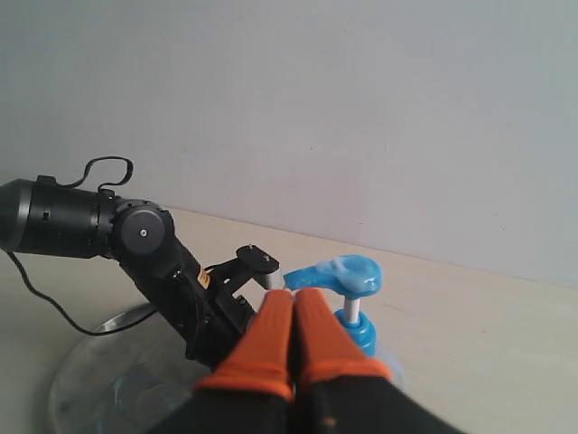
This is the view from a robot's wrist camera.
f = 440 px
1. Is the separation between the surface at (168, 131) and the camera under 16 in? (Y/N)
N
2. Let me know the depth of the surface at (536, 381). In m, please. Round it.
0.52 m
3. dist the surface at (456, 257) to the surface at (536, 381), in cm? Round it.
23 cm
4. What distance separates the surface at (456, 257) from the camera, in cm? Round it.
72 cm
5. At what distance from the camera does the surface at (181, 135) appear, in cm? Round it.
79 cm
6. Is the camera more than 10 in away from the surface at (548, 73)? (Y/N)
Y
